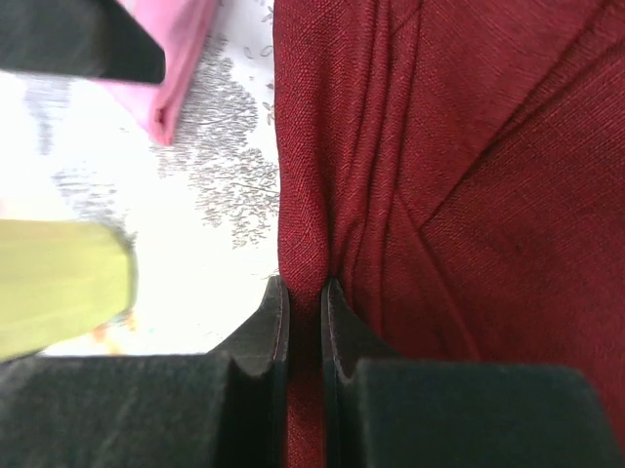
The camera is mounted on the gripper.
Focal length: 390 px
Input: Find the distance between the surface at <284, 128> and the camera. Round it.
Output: That's 0.13 m.
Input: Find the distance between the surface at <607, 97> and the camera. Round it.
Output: That's 0.10 m.
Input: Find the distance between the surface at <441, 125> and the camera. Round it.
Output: That's 0.12 m.
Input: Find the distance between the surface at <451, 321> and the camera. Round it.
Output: That's 0.12 m.
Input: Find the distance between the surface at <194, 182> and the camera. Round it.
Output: That's 0.21 m.
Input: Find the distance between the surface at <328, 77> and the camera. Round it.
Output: That's 0.13 m.
